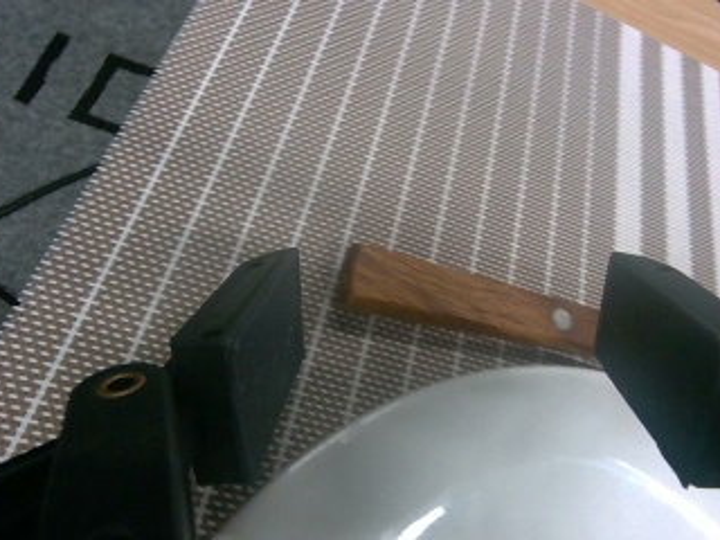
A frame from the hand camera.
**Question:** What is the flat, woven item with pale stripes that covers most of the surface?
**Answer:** A woven placemat

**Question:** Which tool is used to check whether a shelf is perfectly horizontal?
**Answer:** A spirit level

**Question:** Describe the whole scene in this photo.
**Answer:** Two dark gripper fingers reach in over a striped, woven mat, with a wooden handle lying between them. A shiny, pale, rounded dish fills part of the bottom edge. Grey fabric with black markings shows at the upper left, and a bit of light wood shows at the upper right.

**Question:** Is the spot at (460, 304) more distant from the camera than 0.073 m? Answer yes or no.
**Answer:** yes

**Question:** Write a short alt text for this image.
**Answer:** A robot gripper's dark fingers on either side of a wooden handle on a striped woven mat, beside a pale dish.

